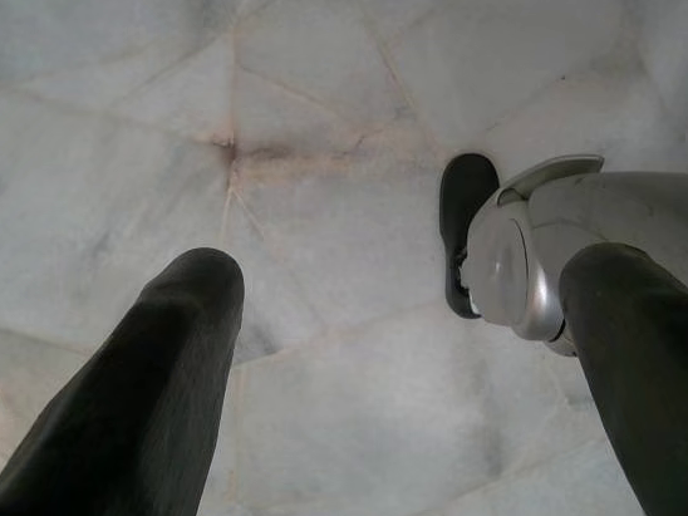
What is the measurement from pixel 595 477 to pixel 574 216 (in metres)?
0.548

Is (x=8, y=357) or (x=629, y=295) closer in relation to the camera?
(x=629, y=295)

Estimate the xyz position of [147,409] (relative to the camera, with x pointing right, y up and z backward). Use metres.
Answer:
(-0.023, -0.018, -0.062)

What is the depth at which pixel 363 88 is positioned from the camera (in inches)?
22.20

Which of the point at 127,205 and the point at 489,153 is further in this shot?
the point at 127,205

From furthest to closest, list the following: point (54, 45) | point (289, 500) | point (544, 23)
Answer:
1. point (289, 500)
2. point (54, 45)
3. point (544, 23)

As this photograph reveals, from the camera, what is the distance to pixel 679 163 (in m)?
0.544

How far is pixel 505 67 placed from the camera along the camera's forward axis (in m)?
0.543

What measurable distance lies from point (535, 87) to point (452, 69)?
92 mm

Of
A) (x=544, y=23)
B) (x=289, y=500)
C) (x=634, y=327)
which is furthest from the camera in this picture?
(x=289, y=500)

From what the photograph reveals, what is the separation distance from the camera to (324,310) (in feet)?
2.020

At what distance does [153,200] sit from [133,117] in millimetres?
98

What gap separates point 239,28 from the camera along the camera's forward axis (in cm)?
56.9

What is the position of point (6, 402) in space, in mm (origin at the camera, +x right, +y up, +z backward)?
(-435, -186, -683)

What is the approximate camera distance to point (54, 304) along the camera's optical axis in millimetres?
652

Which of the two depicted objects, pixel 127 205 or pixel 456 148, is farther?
pixel 127 205

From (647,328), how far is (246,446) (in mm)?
650

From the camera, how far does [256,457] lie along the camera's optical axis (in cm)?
65.9

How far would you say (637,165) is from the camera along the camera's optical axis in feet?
1.801

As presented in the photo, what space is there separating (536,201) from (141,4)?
1.738 ft

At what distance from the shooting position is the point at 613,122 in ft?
1.781

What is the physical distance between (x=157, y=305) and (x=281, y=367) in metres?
0.573

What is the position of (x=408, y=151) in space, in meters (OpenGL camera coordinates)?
(0.072, 0.119, -0.571)
